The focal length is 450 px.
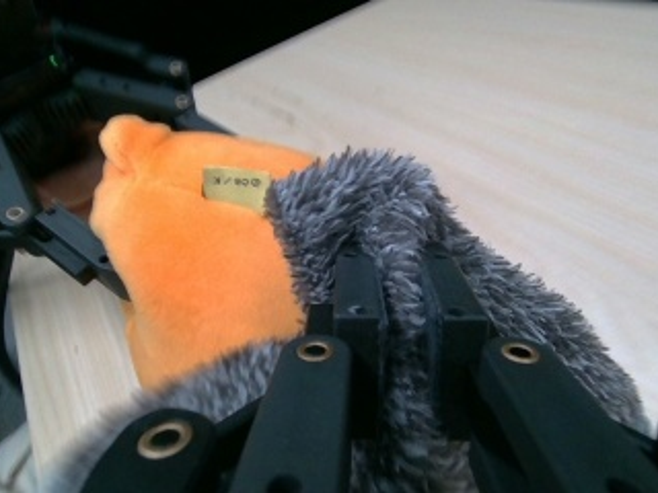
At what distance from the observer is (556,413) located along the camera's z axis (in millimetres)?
53

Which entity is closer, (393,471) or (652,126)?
(393,471)

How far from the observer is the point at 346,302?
0.252ft

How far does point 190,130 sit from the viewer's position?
178mm

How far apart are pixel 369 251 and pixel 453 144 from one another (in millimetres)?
257

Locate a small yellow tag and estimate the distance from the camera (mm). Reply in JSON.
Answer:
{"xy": [235, 183], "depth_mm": 125}

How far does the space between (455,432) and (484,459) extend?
1.2 cm

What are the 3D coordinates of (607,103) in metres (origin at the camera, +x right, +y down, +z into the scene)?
(0.205, -0.105, 0.319)

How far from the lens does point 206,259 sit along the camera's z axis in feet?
0.384

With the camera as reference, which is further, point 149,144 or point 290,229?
point 149,144

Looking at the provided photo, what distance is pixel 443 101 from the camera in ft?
1.243

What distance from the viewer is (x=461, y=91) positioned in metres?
0.385

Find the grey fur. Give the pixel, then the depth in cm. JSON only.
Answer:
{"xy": [375, 206], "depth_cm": 10.4}

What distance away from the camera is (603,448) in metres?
0.048

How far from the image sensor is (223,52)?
0.715m

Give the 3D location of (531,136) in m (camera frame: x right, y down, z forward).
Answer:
(0.145, -0.079, 0.313)

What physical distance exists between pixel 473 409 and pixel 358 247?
0.042 meters

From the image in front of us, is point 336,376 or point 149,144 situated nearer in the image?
point 336,376

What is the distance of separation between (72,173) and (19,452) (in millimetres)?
228
